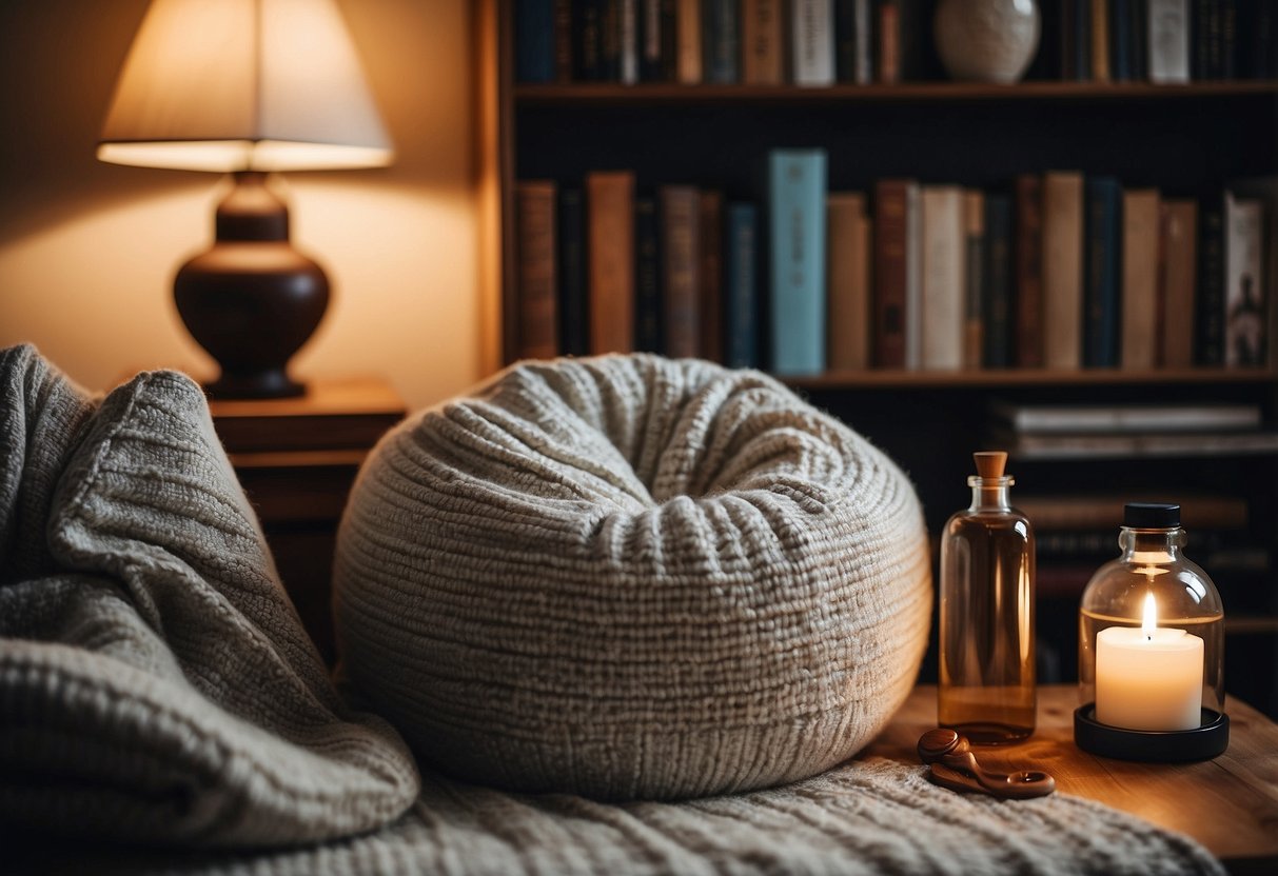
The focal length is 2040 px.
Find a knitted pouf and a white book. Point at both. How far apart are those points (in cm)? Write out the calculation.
Knitted pouf: pixel (630, 580), depth ≈ 137.1 cm
White book: pixel (912, 277), depth ≈ 215.5 cm
Difference in the image plane ≈ 39.6 cm
Depth difference = 215.5 − 137.1 = 78.4 cm
Distance = √(difference in the image plane² + depth difference²) = √(39.6² + 78.4²) = 87.8 cm
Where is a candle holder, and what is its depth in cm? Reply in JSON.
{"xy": [1151, 648], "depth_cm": 148.9}
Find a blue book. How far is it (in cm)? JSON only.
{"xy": [799, 259], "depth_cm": 211.3}
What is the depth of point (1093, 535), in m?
2.206
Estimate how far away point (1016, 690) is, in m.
1.543
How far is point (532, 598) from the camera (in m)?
1.387
